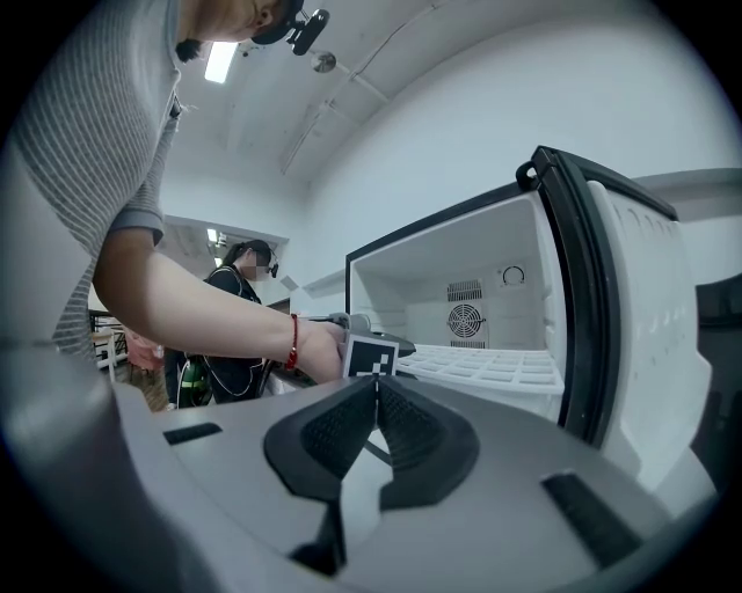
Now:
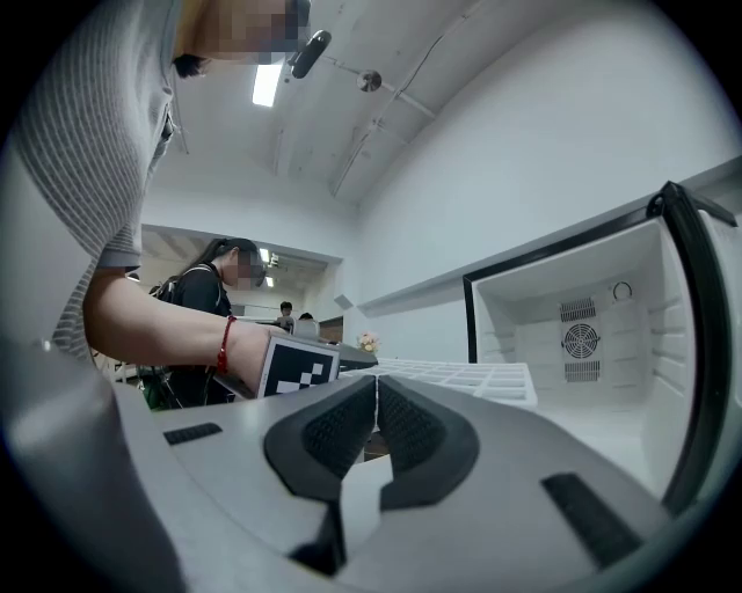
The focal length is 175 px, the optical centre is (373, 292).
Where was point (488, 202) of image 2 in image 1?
[419, 188]
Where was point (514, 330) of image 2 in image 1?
[404, 308]
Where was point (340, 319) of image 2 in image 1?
[287, 301]
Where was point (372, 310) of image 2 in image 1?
[317, 291]
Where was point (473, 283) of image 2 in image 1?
[352, 261]
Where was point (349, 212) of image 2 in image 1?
[299, 191]
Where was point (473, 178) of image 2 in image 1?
[410, 164]
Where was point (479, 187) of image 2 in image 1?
[413, 173]
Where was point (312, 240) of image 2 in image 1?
[258, 219]
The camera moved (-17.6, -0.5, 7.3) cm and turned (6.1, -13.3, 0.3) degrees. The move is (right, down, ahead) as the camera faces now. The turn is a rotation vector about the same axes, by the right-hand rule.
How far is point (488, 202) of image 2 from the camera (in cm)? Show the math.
Match in image 1: (419, 188)
Lens distortion: too large to triangulate
Depth ≈ 83.8 cm
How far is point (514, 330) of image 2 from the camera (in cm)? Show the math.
Match in image 1: (404, 308)
Lens distortion: too large to triangulate
Depth ≈ 40.6 cm
